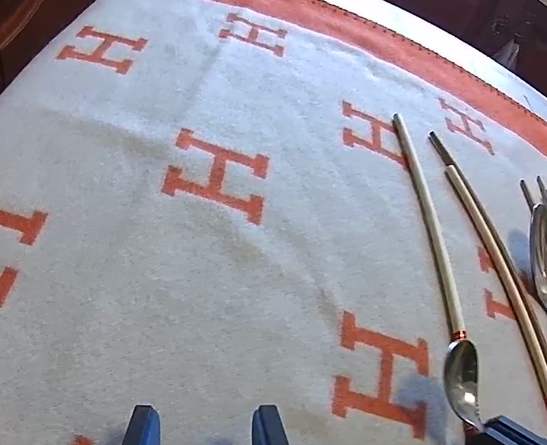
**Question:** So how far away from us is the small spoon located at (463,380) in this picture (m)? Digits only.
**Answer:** 0.153

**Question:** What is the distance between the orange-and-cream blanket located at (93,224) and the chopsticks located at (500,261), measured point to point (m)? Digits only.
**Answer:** 0.215

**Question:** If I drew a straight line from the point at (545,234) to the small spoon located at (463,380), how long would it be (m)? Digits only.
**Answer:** 0.136

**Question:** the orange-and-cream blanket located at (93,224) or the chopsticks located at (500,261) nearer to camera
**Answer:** orange-and-cream blanket

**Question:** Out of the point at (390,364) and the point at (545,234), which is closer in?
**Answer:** point at (390,364)

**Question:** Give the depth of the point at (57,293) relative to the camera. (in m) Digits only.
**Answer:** 0.142

